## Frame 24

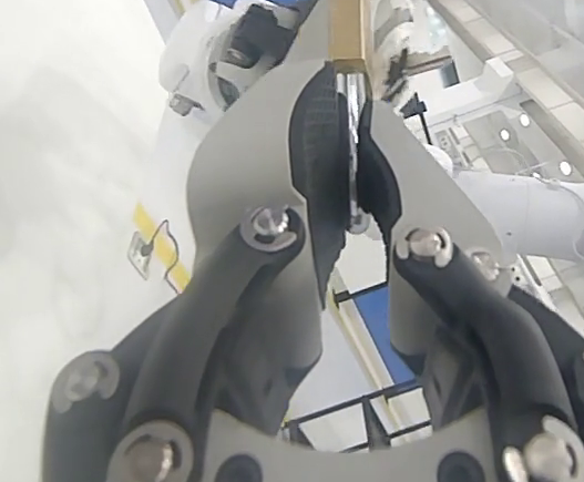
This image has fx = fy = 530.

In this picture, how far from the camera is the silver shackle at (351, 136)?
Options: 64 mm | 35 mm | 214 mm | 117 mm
117 mm
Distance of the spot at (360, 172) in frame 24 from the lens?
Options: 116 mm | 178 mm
116 mm
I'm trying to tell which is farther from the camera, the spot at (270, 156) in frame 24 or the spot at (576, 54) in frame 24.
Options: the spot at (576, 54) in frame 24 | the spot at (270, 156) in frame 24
the spot at (576, 54) in frame 24
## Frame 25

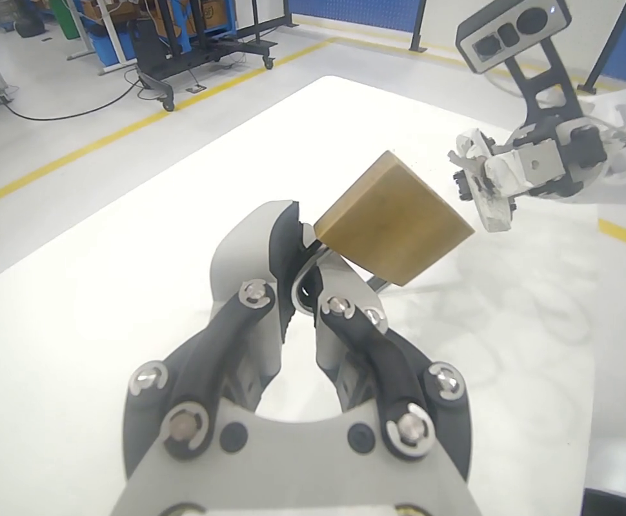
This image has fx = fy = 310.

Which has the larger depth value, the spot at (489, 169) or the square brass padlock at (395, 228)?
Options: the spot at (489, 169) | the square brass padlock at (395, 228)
the spot at (489, 169)
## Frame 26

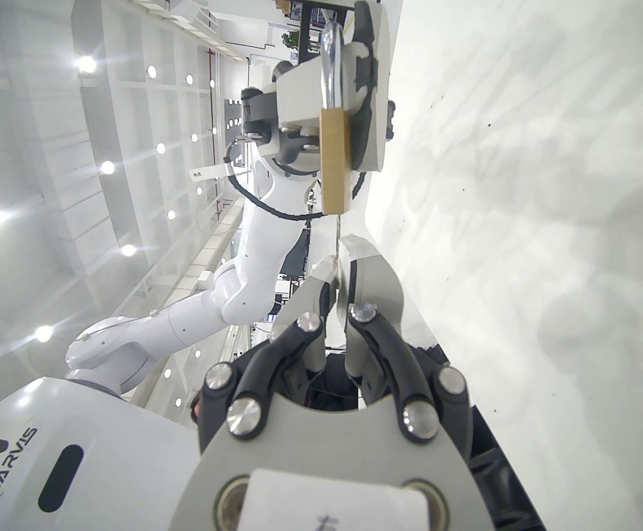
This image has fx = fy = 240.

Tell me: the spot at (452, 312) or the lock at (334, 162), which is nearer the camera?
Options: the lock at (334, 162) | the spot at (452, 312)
the lock at (334, 162)
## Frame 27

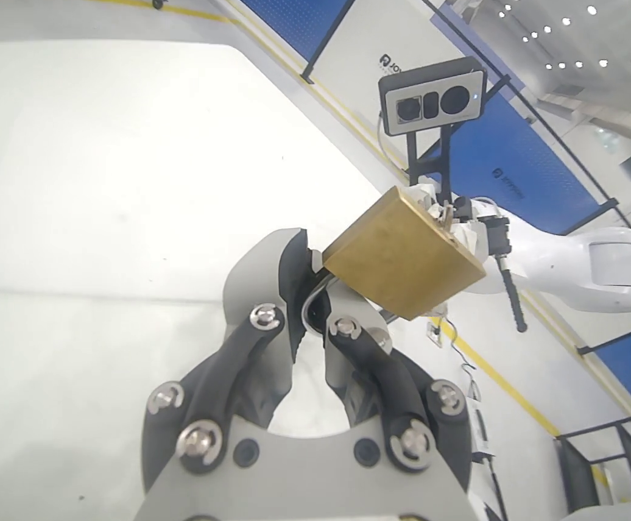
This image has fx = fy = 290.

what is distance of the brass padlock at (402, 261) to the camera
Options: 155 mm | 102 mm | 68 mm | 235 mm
102 mm
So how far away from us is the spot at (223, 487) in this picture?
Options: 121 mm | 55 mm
55 mm
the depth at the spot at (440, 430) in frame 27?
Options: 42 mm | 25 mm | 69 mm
69 mm
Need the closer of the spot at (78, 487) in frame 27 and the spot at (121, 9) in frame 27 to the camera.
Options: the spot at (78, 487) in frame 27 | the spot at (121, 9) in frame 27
the spot at (78, 487) in frame 27
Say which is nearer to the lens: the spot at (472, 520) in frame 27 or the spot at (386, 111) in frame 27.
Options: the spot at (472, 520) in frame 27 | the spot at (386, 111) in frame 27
the spot at (472, 520) in frame 27
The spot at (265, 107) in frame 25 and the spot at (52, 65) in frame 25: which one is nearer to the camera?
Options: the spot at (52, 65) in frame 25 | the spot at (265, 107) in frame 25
the spot at (265, 107) in frame 25
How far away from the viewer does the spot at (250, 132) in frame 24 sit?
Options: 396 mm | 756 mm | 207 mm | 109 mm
109 mm
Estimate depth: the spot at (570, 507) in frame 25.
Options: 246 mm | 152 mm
246 mm
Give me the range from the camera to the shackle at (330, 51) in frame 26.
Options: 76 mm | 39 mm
76 mm
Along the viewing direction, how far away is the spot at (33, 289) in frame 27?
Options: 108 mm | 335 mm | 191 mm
191 mm
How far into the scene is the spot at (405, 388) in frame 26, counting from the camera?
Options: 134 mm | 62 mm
62 mm
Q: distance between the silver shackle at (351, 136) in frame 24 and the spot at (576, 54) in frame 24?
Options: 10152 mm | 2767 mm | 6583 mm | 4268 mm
6583 mm
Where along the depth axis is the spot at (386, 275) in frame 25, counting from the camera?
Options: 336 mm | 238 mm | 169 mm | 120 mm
120 mm
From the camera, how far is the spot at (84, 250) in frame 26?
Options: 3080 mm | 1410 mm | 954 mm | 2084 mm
3080 mm
